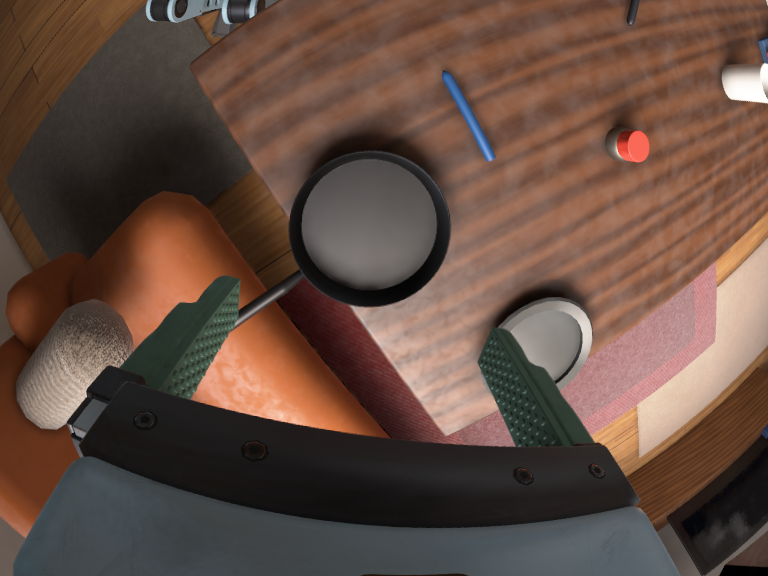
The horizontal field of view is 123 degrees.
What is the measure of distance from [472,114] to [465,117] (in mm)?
11

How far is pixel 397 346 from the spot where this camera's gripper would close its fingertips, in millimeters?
472

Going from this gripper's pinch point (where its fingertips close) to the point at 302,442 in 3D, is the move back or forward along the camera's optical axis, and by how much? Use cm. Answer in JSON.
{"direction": "back", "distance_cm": 9.4}

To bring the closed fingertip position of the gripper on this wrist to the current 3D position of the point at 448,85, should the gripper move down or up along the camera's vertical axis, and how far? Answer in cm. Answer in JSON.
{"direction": "up", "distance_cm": 30.0}

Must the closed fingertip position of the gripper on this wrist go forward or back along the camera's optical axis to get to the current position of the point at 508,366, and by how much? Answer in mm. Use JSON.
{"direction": "back", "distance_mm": 19}

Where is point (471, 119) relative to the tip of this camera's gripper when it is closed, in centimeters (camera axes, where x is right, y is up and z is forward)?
(13.2, 25.5, 30.9)

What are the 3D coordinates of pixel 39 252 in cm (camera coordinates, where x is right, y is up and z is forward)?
(-177.1, 18.3, 122.8)

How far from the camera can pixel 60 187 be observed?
1114 mm

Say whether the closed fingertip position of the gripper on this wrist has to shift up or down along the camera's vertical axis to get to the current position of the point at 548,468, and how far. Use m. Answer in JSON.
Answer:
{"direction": "down", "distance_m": 0.022}

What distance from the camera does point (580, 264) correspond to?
0.579 metres

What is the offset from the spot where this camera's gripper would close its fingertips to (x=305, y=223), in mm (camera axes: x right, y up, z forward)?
(-108, 111, 363)

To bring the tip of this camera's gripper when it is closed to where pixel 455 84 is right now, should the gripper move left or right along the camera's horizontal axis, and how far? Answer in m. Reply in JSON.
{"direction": "right", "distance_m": 0.108}

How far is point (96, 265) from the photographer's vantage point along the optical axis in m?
0.822

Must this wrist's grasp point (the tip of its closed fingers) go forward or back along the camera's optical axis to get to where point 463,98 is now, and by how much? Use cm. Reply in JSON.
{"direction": "forward", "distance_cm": 29.7}

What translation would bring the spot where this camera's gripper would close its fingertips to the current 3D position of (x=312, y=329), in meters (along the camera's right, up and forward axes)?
(-0.292, -0.158, 1.322)

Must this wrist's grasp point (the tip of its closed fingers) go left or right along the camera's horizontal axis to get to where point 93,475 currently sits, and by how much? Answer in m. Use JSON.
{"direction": "left", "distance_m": 0.036}

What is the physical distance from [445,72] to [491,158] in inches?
5.60

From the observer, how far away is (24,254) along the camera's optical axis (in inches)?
47.94

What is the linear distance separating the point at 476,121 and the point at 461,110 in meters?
0.027

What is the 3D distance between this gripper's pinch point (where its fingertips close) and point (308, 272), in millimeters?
384
